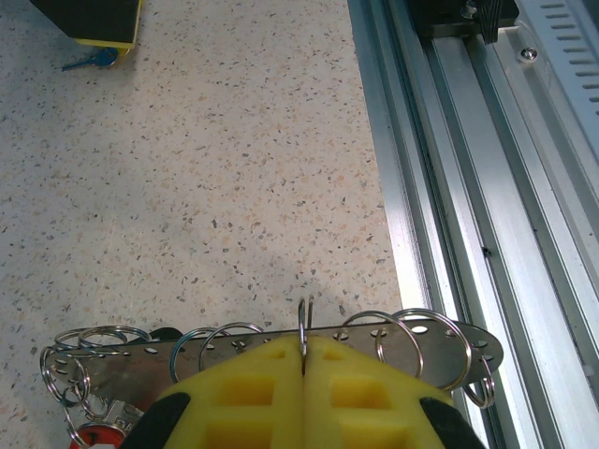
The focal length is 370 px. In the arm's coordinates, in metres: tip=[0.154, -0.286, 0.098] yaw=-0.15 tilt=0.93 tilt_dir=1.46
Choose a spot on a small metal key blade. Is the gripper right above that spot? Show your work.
Small metal key blade: at (105, 58)
Spot straight below the gripper: (315, 377)
Offset right in the picture: about -0.151 m
Offset up in the picture: about 0.215 m
Picture right, in the arm's axes = (cos(yaw), sin(yaw)) = (cos(-0.15), sin(-0.15)) = (0.989, -0.149)
Picture up, in the arm's axes = (-sin(yaw), cos(yaw)) = (0.149, 0.989)
Move = offset right * picture right + offset up * picture up = -0.151 * (0.989, -0.149) + 0.215 * (0.149, 0.989) = (-0.117, 0.235) m
New position = tip + move = (0.154, -0.286) + (-0.117, 0.235) = (0.037, -0.051) m
Distance to move = sqrt((-0.117)^2 + 0.235^2) = 0.263 m
Lined up (within 0.02 m)? 0.263 >= 0.02, so no
